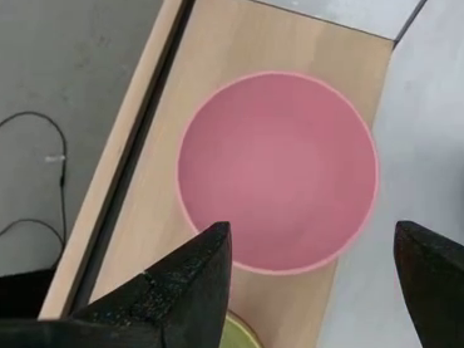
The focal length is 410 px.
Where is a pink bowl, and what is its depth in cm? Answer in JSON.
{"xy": [279, 172], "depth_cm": 36.3}
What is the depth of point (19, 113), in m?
1.25
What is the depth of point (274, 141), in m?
0.36
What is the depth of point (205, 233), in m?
0.10
